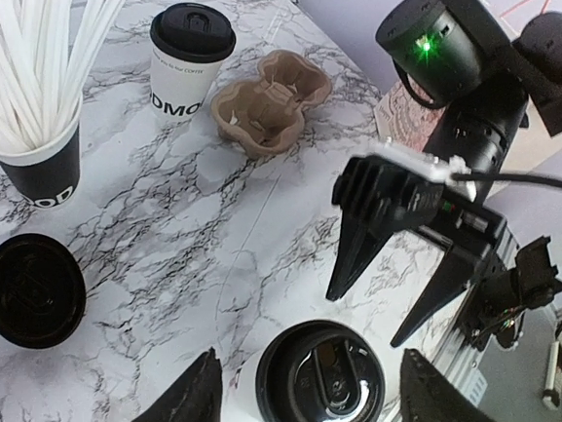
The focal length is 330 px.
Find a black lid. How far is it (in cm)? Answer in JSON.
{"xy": [191, 32], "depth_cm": 26.4}
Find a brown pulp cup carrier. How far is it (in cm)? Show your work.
Location: (258, 113)
Opposite edges: (240, 80), (303, 126)
Size in the image = √((303 − 240)² + (126 − 80)²) = 78 px
True size ≈ 9.6 cm
Distance from the camera = focal length × true size / size in the image = 330 × 9.6 / 78 = 40.6 cm
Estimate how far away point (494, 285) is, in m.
0.441
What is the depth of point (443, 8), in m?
0.155
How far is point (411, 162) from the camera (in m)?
0.123
